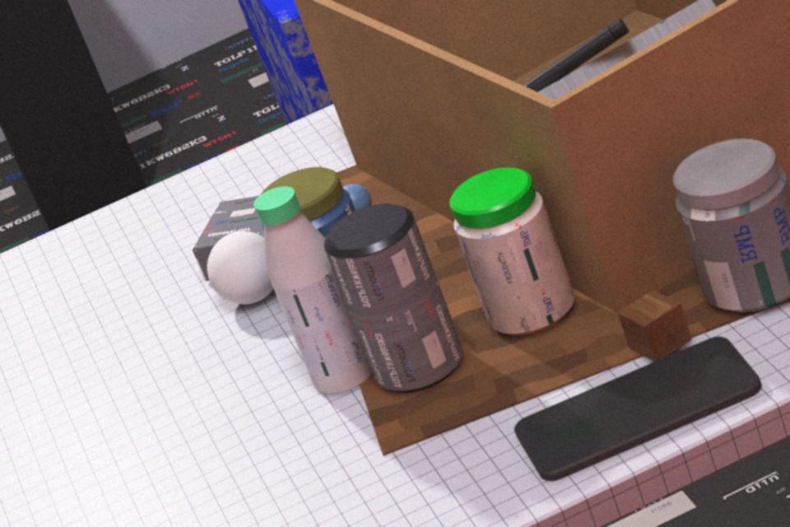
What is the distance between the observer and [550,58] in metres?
2.118

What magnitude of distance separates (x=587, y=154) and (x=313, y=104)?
6.851 feet

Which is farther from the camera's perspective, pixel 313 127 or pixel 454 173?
pixel 313 127

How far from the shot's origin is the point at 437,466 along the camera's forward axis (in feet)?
5.409

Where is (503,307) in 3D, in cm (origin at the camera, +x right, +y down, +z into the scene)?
(7.6, 3.1, 173.7)

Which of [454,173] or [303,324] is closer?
[303,324]

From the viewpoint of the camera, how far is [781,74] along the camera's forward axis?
174.1 centimetres

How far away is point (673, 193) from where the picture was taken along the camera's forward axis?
172.6cm

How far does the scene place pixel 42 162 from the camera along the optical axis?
418.1cm

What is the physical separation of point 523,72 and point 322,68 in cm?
19.4

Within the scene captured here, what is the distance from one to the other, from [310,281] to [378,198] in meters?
0.296

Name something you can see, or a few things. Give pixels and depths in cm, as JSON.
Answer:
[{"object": "jar", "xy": [736, 223], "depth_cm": 164.1}, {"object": "phone", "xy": [636, 408], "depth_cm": 161.7}]

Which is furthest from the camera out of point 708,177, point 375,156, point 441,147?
point 375,156

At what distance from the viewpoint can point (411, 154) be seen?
193.7 centimetres

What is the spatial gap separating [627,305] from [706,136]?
13.1 cm

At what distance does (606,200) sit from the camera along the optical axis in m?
1.700

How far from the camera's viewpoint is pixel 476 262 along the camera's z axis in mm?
1725

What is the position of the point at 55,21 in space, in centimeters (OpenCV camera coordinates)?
(-56.5, -40.2, 409.3)
